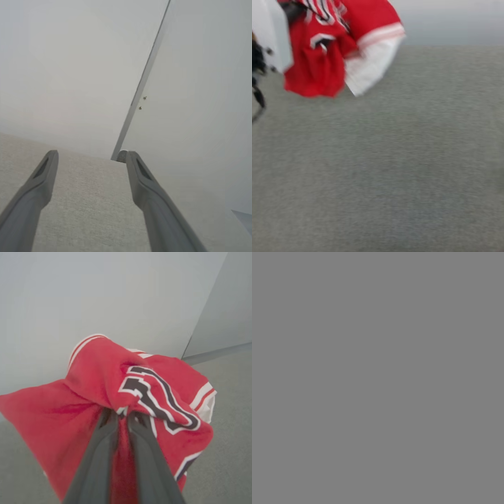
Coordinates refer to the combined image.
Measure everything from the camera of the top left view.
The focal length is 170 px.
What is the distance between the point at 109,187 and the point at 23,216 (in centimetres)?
25.0

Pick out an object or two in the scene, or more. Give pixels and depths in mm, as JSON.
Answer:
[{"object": "pale wall", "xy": [42, 53], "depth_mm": 444}]

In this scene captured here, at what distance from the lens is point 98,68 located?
48.8cm

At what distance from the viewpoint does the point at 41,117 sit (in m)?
0.514

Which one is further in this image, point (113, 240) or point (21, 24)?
point (21, 24)

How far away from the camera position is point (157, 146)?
66.6 cm

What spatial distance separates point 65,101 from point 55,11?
0.795ft

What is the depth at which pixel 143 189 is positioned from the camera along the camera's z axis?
81mm

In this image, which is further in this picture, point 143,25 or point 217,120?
point 217,120

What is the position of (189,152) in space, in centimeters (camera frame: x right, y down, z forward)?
(23.0, 9.8, 69.6)

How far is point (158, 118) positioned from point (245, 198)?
0.560 m

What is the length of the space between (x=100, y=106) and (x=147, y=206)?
47.3 cm

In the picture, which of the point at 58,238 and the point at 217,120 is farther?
the point at 217,120

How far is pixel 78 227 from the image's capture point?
0.208 m

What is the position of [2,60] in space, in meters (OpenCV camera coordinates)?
(-0.349, -0.190, 0.430)

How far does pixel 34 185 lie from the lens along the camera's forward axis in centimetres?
7.1

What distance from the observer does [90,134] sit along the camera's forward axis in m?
0.565

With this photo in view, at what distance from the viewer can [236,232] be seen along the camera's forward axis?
342 mm
